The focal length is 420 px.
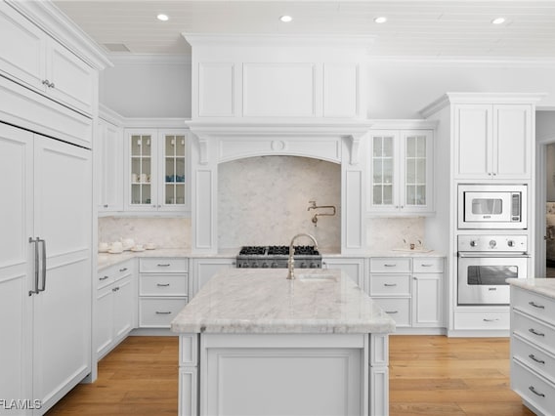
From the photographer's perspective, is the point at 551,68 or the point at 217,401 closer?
the point at 217,401

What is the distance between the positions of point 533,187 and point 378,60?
2257 mm

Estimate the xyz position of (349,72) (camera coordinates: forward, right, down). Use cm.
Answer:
(446, 77, -145)

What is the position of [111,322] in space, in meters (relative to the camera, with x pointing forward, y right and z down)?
(3.95, -1.55, 1.07)

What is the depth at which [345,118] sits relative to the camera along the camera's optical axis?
4435 millimetres

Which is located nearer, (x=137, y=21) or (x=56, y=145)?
(x=56, y=145)

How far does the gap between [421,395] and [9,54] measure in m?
3.45

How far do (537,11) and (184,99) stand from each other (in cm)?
377

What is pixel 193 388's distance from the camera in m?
1.90

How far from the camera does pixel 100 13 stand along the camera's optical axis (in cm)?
388

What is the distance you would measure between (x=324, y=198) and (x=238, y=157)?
1.21m

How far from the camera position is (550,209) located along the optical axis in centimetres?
895

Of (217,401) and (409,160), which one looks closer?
(217,401)

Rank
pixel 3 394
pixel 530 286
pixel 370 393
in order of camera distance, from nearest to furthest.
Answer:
1. pixel 370 393
2. pixel 3 394
3. pixel 530 286

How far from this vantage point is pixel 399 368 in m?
3.61

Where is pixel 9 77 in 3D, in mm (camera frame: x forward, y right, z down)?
(2281, -1440, -701)

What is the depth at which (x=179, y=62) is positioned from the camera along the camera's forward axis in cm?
504

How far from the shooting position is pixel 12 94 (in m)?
2.30

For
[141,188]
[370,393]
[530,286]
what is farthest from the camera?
[141,188]

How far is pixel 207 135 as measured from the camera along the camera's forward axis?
176 inches

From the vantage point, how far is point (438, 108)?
4697mm

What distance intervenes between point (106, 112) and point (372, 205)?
9.97 ft

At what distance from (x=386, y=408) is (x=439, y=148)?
3.51 m
